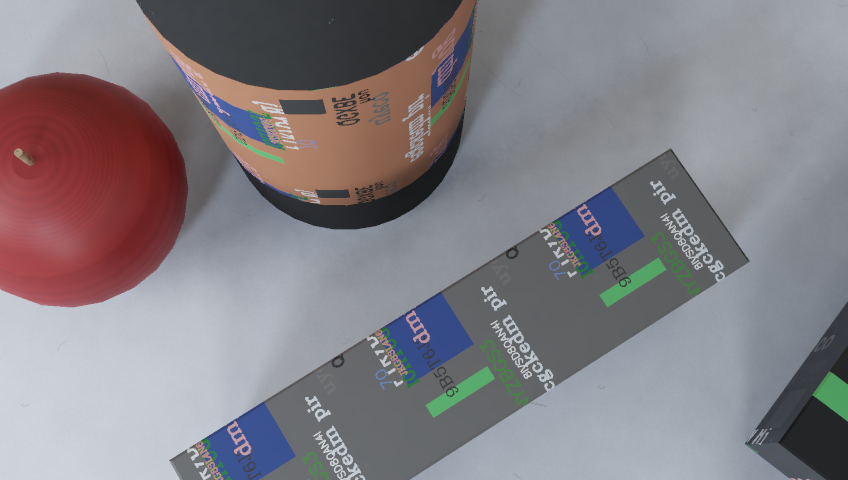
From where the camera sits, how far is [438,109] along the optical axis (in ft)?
1.01

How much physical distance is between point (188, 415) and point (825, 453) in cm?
21.7

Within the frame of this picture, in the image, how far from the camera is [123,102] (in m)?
0.35

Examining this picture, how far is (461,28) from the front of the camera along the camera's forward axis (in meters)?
0.27

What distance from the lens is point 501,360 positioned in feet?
1.00

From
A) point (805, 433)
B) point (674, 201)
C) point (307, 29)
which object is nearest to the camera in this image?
point (307, 29)

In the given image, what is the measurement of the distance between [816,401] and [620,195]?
0.10 m

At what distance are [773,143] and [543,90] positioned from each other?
0.09m

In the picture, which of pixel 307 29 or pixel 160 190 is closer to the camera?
pixel 307 29

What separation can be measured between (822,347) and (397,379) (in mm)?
167

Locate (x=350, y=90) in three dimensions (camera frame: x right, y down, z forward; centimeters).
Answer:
(-1.7, -3.5, 25.2)

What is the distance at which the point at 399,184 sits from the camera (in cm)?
35.4

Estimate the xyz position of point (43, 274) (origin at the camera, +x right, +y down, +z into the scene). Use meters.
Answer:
(-0.119, 0.011, 0.337)

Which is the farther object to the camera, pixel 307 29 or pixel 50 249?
pixel 50 249

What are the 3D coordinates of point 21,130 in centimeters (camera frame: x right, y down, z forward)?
(-12.4, -3.4, 33.2)

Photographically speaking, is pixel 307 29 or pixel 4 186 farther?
pixel 4 186

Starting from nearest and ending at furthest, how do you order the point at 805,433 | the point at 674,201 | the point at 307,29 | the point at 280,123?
the point at 307,29
the point at 280,123
the point at 674,201
the point at 805,433

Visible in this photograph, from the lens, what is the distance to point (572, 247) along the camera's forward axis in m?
0.31

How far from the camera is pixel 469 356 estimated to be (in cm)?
30.4

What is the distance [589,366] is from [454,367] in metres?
0.10

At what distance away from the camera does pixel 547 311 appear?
0.31m

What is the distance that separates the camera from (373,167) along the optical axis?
32.2cm

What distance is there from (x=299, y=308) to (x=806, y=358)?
18.4cm
